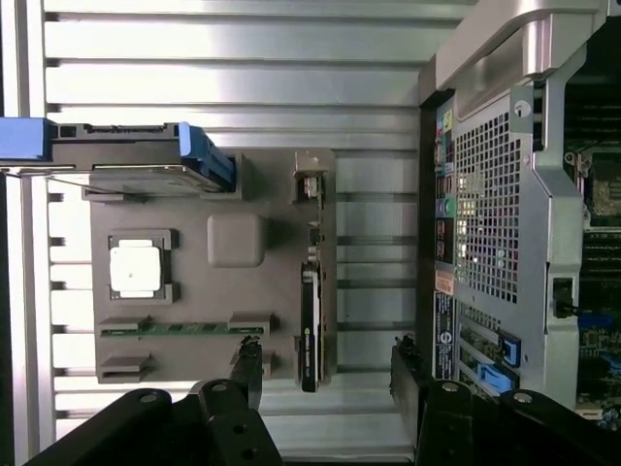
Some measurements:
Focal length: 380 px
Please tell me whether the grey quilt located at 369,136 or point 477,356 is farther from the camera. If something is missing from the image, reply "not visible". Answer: not visible
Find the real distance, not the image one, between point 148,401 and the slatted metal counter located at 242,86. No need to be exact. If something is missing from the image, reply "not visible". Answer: 31 cm.
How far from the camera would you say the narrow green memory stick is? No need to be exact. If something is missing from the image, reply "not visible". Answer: 33 cm.
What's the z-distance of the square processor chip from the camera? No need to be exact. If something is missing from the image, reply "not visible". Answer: 32 cm.
